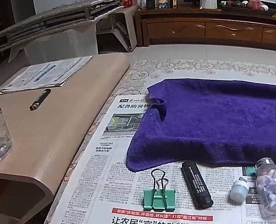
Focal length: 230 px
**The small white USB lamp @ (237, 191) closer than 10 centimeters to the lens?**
No.

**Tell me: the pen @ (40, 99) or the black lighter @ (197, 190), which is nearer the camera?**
The nearer one is the black lighter.

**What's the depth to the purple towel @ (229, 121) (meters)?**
It's about 0.395 meters away.

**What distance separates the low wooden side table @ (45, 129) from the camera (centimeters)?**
Roughly 40.4 centimeters from the viewpoint.

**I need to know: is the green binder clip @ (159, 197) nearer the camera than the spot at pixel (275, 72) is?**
Yes.

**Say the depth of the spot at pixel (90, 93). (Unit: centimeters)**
About 49.9 centimeters from the camera.

